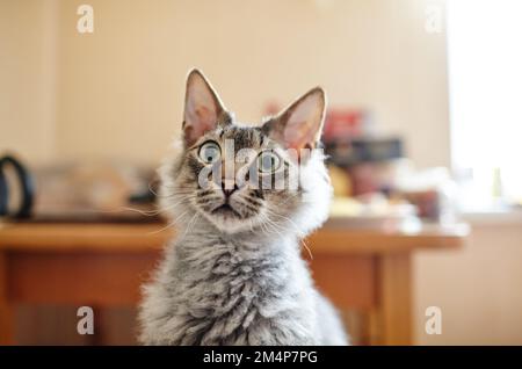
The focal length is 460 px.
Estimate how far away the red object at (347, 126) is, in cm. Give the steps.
Edge pixels: (324, 124), (365, 124)
Physical size ≈ 16.6 cm
Size in the image = 365 - 324 = 41 px
Depth = focal length × physical size / size in the image = 460 × 16.6 / 41 = 186.2 cm
